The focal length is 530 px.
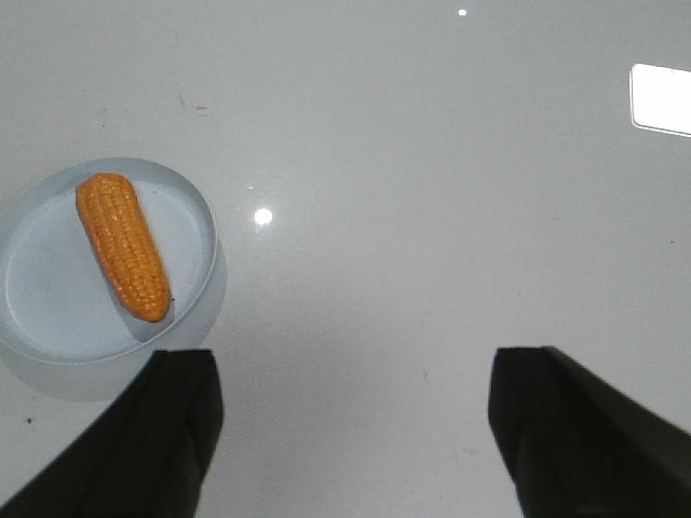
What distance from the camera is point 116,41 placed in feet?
1.826

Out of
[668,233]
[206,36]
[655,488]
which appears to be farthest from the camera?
[206,36]

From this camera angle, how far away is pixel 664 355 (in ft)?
1.363

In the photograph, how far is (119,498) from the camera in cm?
7.3

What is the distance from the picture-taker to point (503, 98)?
533mm

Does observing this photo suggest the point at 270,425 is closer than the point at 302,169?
Yes

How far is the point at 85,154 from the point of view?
49.1 cm

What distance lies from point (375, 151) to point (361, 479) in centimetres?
28.3

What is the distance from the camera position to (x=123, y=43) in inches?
21.88

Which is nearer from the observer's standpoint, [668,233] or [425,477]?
[425,477]

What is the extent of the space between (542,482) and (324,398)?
1.062 feet

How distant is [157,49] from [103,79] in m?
0.063

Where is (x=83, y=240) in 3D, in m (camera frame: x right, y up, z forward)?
(-0.217, 0.005, 0.449)

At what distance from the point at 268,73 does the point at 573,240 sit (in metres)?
0.332

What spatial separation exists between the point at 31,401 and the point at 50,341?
4.5cm

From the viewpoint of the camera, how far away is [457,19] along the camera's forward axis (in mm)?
584

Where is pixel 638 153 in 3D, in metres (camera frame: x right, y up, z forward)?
(0.279, 0.087, 0.504)

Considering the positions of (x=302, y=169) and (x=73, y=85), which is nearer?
(x=302, y=169)

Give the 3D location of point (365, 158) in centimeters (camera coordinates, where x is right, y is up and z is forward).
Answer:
(2.2, 8.3, 49.5)

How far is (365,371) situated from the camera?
404 millimetres

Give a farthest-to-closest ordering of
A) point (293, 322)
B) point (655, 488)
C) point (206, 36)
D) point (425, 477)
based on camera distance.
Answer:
1. point (206, 36)
2. point (293, 322)
3. point (425, 477)
4. point (655, 488)

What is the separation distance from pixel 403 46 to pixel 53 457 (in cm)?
48.3

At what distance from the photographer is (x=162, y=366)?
0.104 metres
